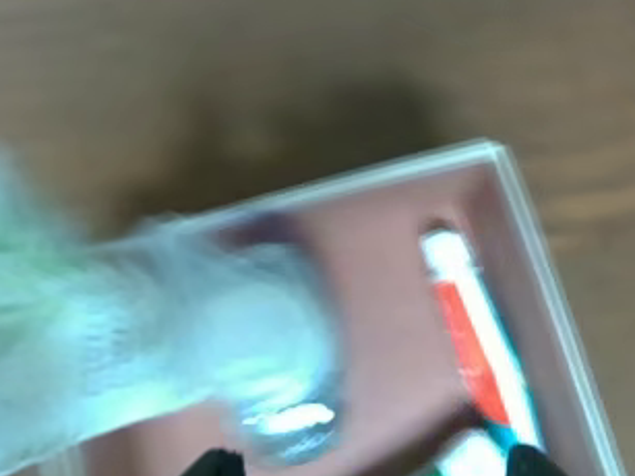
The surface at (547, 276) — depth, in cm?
About 25 centimeters from the camera.

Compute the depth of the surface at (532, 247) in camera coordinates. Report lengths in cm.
Around 25 centimeters.

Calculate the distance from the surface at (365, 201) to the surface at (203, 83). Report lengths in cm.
It's about 13 centimeters.

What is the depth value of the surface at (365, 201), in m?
Looks like 0.30 meters.

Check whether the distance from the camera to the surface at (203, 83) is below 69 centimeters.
Yes

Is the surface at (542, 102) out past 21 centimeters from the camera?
Yes

